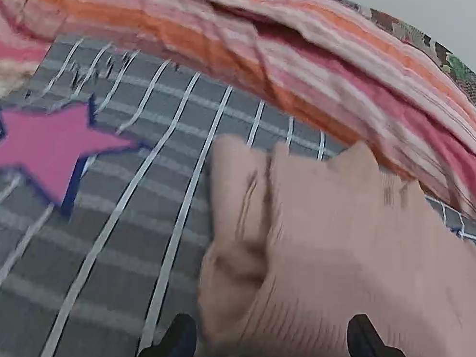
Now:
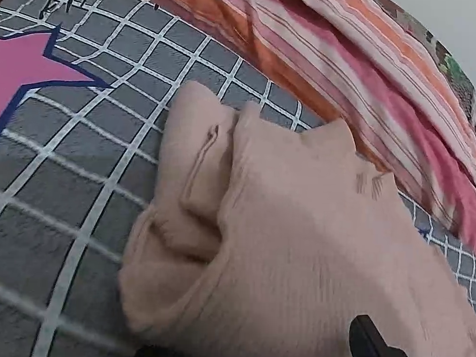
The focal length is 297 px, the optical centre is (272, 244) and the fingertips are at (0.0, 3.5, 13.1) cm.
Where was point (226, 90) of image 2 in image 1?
[255, 135]
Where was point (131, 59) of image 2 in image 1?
[166, 120]
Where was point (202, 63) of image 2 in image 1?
[228, 115]
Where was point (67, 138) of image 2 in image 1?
[133, 196]
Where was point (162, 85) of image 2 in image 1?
[198, 140]
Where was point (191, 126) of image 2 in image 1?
[232, 174]
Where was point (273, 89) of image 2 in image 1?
[296, 126]
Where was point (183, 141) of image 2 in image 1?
[228, 188]
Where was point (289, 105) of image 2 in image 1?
[313, 137]
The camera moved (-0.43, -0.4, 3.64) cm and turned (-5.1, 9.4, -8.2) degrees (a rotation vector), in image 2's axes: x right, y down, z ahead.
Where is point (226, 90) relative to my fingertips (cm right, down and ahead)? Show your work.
Match in image 1: (255, 135)
Lens distortion: too large to triangulate
Estimated depth ≈ 25.3 cm
Right of the camera ≈ -4.3 cm
Down from the camera ≈ -14.6 cm
From the fingertips = (right, down, depth) - fingertips = (-4.3, -14.6, 25.3) - (0.0, 3.5, 13.1) = (-4.3, -18.1, 12.2) cm
Between the fingers? no
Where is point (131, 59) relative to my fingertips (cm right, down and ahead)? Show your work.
Match in image 1: (166, 120)
Lens distortion: too large to triangulate
Estimated depth ≈ 20.9 cm
Right of the camera ≈ -12.8 cm
Down from the camera ≈ -16.8 cm
From the fingertips = (right, down, depth) - fingertips = (-12.8, -16.8, 20.9) - (0.0, 3.5, 13.1) = (-12.8, -20.3, 7.8) cm
Between the fingers? no
